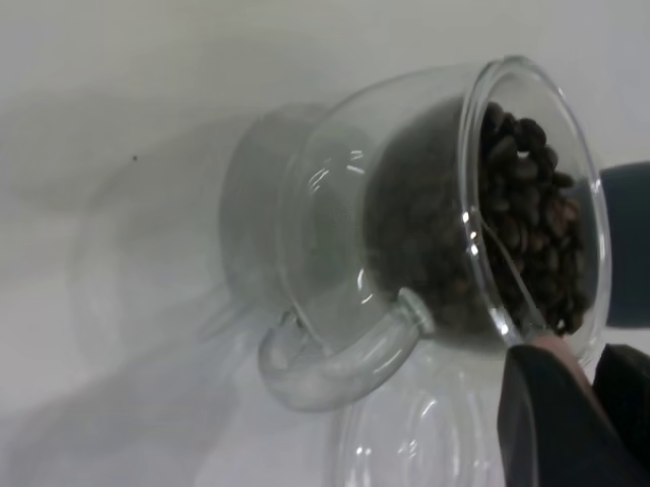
Quick sanity check: the spot at (295,171) more than 100 millimeters out from the camera? (yes/no) yes
Please give distance of the spot at (239,332) from the spot at (272,165). In millimeters, please. It comes to 58 millimeters.
How much greater is the camera distance to the spot at (607,293) than to the spot at (461,165)? In millimeters, please. Around 49 millimeters, I think.
The spot at (397,218) is less than 90 millimeters from camera, true? (yes/no) no
camera to the spot at (272,165) distance pls
In millimeters, please. I'd say 210 millimeters.
